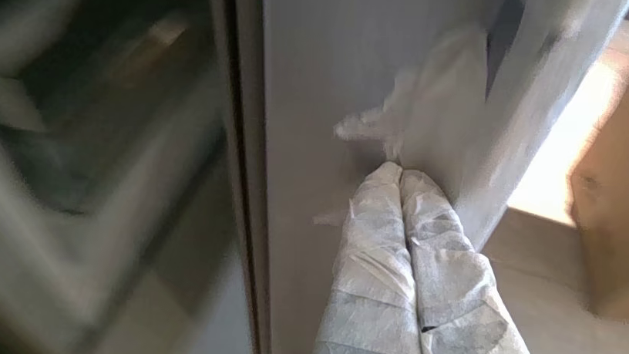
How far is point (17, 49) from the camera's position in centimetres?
27.6

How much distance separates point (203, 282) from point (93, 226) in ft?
0.295

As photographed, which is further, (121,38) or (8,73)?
(121,38)

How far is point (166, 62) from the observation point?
1.375 ft

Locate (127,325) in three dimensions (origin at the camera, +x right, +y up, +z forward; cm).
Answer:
(-13.7, -10.9, 37.1)

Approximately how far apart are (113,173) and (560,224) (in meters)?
1.236

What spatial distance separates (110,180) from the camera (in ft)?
1.215

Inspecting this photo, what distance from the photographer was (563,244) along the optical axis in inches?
49.70

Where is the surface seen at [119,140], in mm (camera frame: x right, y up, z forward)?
(-140, 25, 376)

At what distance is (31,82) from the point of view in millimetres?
288

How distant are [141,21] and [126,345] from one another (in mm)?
232

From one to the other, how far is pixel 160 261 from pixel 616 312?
1108 millimetres

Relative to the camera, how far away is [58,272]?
32.5 cm

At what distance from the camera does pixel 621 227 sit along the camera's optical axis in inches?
43.57

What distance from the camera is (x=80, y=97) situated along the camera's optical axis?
0.329m

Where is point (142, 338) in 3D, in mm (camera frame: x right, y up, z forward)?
(-124, -118, 364)

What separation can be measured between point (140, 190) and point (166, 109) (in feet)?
0.240

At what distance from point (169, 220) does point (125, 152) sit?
0.073 metres

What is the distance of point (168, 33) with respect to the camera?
41.5cm

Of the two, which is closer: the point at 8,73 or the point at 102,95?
the point at 8,73

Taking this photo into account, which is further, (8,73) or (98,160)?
(98,160)
